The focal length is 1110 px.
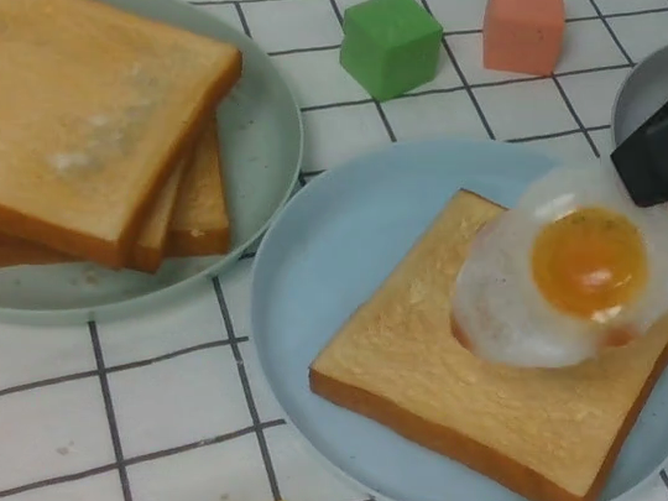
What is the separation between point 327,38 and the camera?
1.876ft

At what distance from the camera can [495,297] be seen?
0.380 meters

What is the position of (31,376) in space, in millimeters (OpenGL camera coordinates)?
(-110, -46, -440)

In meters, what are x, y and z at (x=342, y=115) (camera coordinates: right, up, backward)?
(0.004, 0.065, -0.539)

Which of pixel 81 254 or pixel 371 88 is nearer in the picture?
pixel 81 254

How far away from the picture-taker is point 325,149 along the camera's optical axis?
52.4 cm

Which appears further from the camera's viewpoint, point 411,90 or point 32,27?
point 411,90

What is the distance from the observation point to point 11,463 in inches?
16.48

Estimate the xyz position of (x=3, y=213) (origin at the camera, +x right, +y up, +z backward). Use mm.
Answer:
(-118, 14, -427)

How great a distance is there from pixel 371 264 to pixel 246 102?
104 millimetres

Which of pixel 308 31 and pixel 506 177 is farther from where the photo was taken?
pixel 308 31

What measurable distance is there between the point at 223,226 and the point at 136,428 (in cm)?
8.7

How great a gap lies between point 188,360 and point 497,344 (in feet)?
0.426

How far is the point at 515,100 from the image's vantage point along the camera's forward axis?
556 millimetres

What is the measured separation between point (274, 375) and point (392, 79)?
6.77 inches

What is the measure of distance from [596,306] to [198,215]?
17.8cm

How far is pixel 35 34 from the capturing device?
47.6 centimetres

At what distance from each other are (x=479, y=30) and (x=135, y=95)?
206 mm

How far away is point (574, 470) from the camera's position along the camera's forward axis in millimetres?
390

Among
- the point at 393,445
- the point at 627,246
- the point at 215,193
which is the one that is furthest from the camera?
the point at 215,193

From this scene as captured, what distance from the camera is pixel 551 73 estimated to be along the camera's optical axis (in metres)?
0.567

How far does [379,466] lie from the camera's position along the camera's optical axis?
0.423 m

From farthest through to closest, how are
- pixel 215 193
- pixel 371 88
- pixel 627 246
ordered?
pixel 371 88 > pixel 215 193 > pixel 627 246
